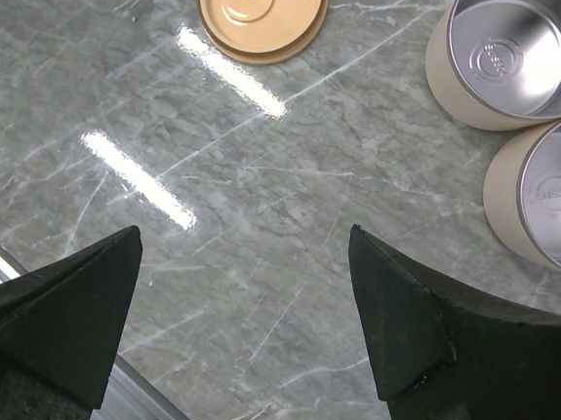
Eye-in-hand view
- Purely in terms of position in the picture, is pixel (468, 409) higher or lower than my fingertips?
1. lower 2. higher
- 1. lower
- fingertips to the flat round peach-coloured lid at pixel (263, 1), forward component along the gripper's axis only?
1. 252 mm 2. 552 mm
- 1. 252 mm
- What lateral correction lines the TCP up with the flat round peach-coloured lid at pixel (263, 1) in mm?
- 10 mm right
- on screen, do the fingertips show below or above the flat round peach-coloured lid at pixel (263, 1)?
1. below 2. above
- 1. below
